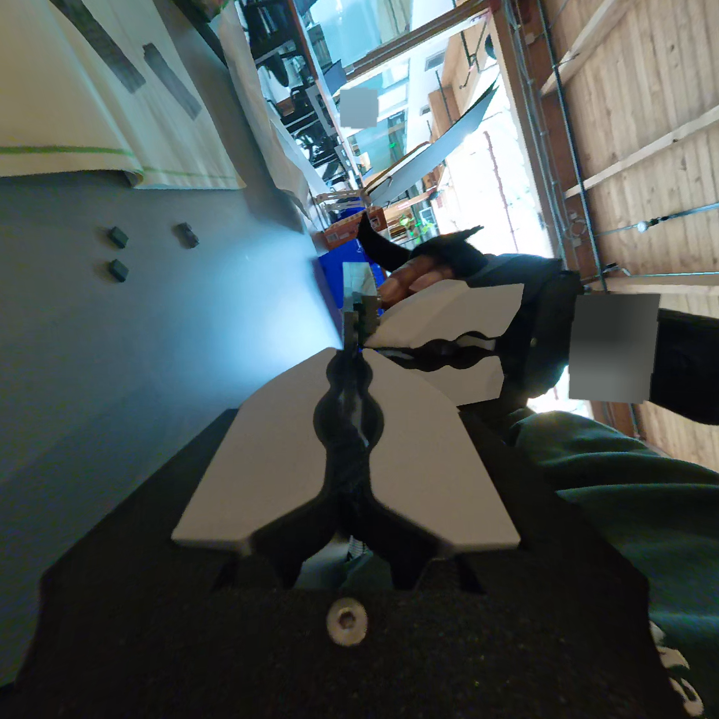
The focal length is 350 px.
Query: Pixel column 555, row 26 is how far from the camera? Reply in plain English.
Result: Roughly 424 cm from the viewpoint.
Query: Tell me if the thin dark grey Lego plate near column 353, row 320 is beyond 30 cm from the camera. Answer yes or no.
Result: no
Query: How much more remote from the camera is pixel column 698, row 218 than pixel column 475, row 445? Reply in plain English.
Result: 316 cm more distance.
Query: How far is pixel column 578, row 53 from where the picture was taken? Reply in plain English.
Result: The depth is 387 cm.
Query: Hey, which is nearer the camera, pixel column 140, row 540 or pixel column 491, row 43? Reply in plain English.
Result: Going with pixel column 140, row 540.
